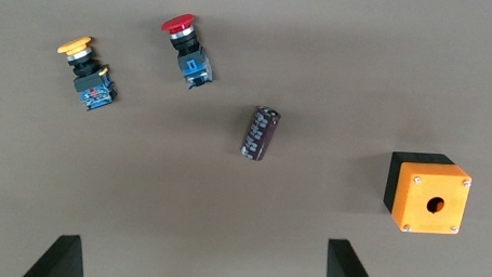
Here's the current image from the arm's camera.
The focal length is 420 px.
To grab the red-capped button near (x=185, y=52) from the side while staying clear of the orange-capped button near (x=85, y=75), approach from its left or right side, camera's view?
A) right
B) left
-> A
If you pull the orange box near (x=426, y=195) toward the centre of the photo, on which side of it are you, right or left?
A) right
B) left
-> B
If you flipped this picture across its vertical axis, on which side of the red-capped button near (x=185, y=52) would the orange-capped button near (x=85, y=75) be: left or right?
A) right
B) left
-> A
